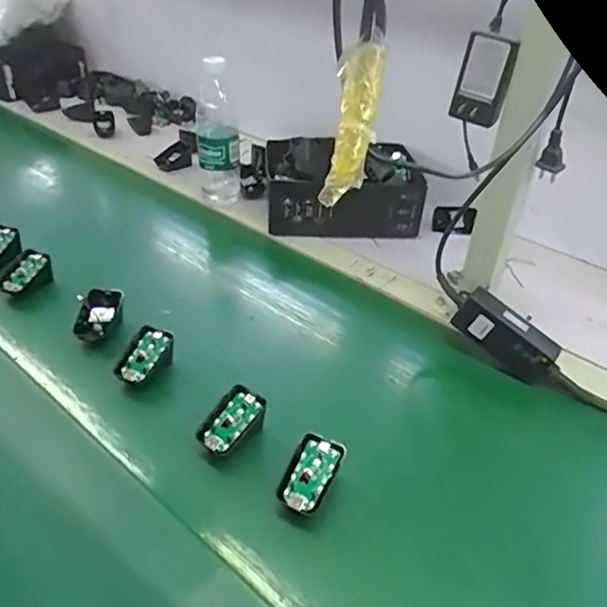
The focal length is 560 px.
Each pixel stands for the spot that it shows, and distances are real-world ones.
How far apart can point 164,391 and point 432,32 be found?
94.3cm

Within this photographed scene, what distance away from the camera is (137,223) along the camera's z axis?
53.36 inches

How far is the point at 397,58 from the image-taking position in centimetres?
119.5

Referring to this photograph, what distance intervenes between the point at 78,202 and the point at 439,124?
84.9cm

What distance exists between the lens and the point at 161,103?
133.6 centimetres

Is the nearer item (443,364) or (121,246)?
(443,364)

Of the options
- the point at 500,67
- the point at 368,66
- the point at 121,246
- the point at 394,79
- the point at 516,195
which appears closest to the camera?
the point at 368,66

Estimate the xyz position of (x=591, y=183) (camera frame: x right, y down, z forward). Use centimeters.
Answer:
(35.4, -14.8, 68.8)

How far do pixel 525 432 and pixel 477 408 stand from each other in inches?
2.28

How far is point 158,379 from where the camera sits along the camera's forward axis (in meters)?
0.626

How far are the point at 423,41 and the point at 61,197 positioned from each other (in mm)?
868

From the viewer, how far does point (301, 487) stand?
0.494m

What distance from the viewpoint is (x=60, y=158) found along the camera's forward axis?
47.02 inches

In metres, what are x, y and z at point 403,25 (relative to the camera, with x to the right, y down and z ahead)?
(0.205, -0.567, 1.139)

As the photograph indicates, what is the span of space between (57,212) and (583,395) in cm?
117.8

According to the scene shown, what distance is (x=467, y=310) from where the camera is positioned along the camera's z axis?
25.19 inches

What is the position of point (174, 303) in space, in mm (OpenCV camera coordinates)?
(-186, 1, 805)

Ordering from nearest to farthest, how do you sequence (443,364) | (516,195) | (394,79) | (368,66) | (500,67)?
(368,66), (500,67), (516,195), (443,364), (394,79)

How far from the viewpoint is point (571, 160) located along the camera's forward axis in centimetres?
67.6

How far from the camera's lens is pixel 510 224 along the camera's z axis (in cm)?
62.5

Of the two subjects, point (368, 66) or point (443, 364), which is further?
point (443, 364)

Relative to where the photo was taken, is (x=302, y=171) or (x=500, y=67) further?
(x=302, y=171)

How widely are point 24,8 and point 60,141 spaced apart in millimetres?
474
